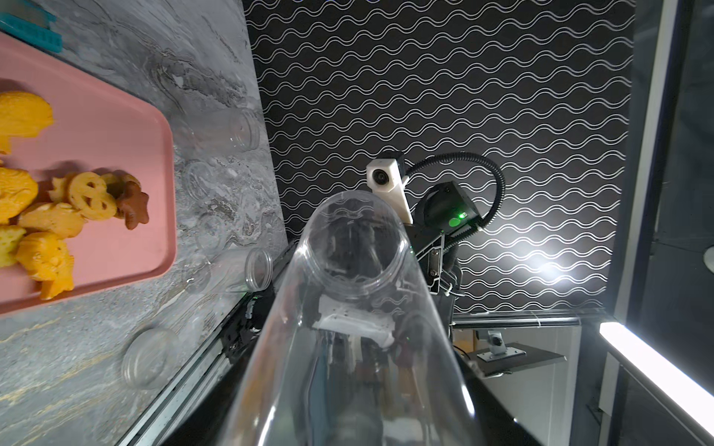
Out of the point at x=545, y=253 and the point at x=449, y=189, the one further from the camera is the point at x=545, y=253.
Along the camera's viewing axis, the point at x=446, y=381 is sixty-eight millimetres out.
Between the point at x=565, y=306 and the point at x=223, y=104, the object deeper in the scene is the point at x=565, y=306.
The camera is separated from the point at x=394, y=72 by six hundred seventy millimetres.
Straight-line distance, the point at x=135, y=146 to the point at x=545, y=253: nine hundred thirty-eight millimetres.
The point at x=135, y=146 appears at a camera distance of three hundred twenty-six millimetres.
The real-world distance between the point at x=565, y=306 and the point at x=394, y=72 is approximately eight hundred six millimetres.
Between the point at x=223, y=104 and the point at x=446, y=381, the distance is five hundred ninety-nine millimetres.
